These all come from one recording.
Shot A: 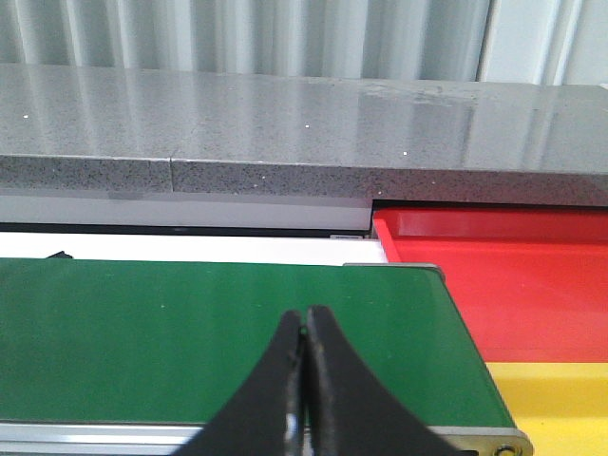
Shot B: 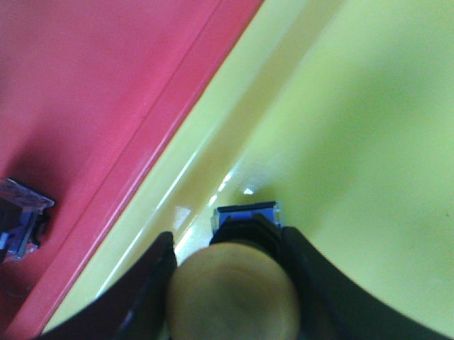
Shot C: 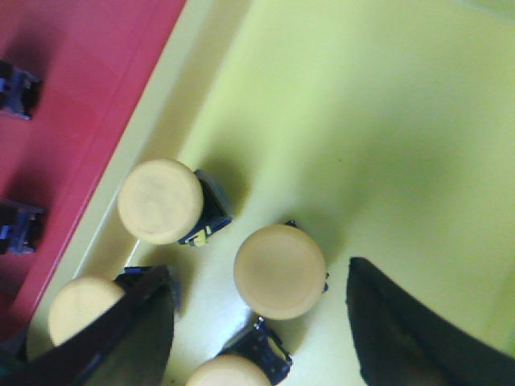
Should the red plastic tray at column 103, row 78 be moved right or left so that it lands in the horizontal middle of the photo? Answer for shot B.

Right

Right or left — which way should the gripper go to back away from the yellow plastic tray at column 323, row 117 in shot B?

Left

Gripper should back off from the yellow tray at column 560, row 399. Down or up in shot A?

Up

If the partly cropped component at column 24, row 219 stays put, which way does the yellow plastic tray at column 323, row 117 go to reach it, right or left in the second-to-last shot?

Left

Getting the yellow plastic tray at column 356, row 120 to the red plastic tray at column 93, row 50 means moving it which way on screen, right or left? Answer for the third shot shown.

Left

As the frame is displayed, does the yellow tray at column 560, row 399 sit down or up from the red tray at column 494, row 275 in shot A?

Down

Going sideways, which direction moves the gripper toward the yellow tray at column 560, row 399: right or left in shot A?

Right

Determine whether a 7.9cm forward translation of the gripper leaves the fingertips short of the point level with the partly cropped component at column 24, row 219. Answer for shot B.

No

